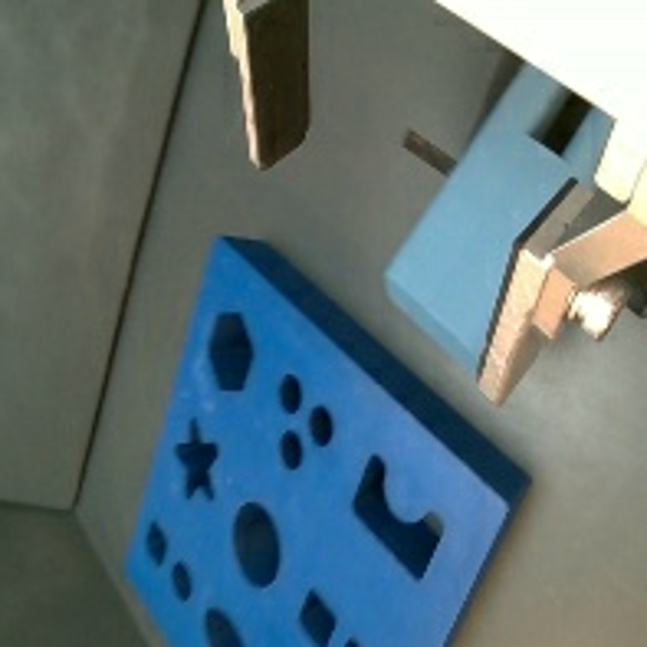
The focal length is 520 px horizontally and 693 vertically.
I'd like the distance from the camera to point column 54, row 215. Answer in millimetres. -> approx. 455 millimetres
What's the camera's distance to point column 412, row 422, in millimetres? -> approx. 273 millimetres
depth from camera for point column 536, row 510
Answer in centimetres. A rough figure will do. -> approx. 28 centimetres
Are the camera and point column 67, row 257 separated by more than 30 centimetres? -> yes
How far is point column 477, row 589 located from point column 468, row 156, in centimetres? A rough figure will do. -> approx. 19 centimetres
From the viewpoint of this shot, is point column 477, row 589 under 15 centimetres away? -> no
